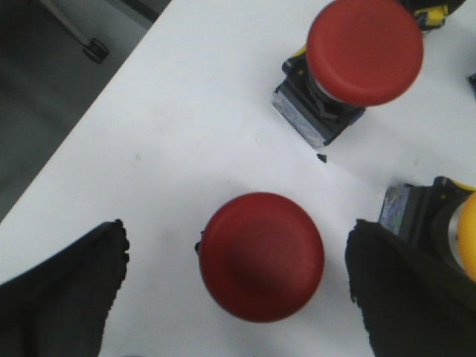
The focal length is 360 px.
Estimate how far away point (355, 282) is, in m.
0.114
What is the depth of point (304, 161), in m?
0.190
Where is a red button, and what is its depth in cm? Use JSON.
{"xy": [262, 252], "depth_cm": 11.0}
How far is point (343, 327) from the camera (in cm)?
18.0
